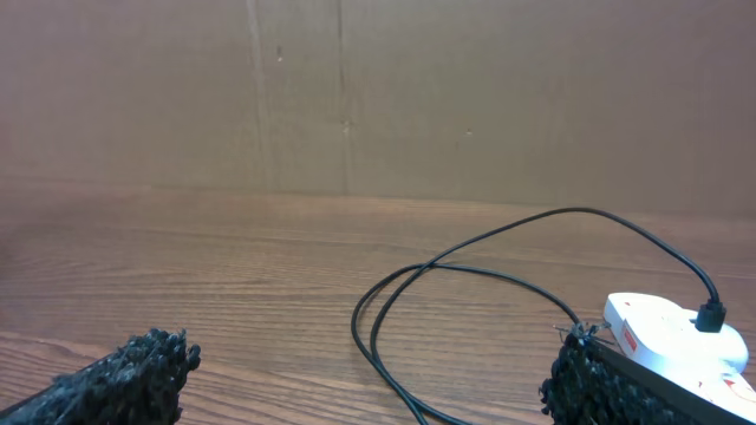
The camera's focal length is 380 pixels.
Would the gripper still be short of the white adapter after advancing 82 mm in the direction it points?
Yes.
How far do the fingertips need to slide left or right to match up with the white adapter? (Unit: millimetres) A rough figure will do. Number only. Count right as positive.
217
